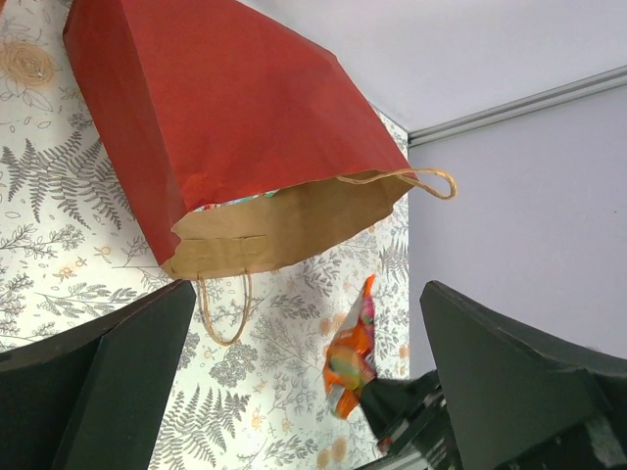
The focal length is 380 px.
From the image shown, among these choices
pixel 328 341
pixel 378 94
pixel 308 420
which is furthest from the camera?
pixel 378 94

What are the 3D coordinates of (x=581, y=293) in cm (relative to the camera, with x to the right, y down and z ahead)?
(48.0, 9.5, 68.0)

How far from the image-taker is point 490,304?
2.552 ft

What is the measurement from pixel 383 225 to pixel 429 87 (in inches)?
11.52

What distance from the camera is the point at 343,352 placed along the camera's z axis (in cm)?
44.4

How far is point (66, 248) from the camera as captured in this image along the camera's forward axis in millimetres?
364

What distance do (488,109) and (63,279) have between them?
0.844 meters

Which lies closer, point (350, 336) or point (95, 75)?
point (95, 75)

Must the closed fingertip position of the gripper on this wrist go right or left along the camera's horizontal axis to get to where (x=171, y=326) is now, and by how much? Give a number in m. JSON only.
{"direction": "left", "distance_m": 0.045}

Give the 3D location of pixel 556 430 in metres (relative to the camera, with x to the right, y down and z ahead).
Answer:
(0.044, 0.034, 0.068)

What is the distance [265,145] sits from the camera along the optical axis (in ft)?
0.945

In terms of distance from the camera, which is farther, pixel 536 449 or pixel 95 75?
pixel 95 75

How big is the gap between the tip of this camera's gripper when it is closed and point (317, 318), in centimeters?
48.1

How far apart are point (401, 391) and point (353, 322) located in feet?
0.315

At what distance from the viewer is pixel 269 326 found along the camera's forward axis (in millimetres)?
543

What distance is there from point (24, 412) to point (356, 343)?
402 millimetres

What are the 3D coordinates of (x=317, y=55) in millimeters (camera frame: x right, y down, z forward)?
(2, -209, 427)

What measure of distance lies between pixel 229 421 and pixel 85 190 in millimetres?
320

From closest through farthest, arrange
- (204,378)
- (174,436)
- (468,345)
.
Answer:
(468,345)
(174,436)
(204,378)

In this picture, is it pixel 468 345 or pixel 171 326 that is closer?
pixel 468 345

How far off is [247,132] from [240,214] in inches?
9.33

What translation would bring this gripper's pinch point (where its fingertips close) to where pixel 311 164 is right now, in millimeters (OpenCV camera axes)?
(0, -77, 140)

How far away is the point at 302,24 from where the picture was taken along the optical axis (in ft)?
2.018

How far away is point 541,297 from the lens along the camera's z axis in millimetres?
721

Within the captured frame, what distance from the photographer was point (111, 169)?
1.320 ft

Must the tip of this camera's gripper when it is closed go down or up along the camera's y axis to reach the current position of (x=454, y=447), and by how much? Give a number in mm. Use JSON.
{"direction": "down", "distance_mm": 180}

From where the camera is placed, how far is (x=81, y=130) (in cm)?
38.5
